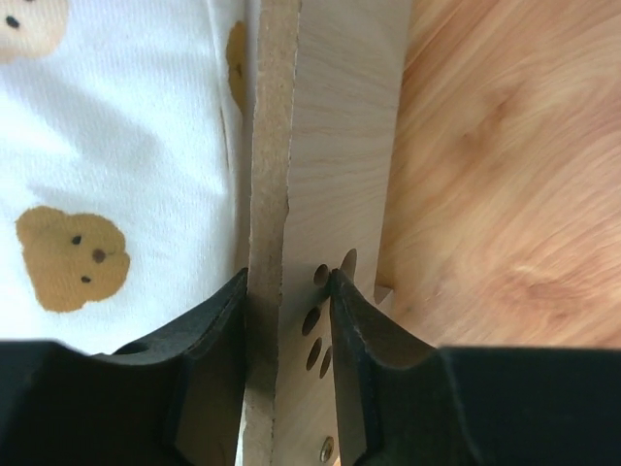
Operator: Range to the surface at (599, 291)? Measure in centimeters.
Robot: 19.6 cm.
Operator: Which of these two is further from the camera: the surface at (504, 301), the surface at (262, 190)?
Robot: The surface at (504, 301).
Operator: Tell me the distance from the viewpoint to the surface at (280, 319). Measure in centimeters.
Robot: 11.6 cm.
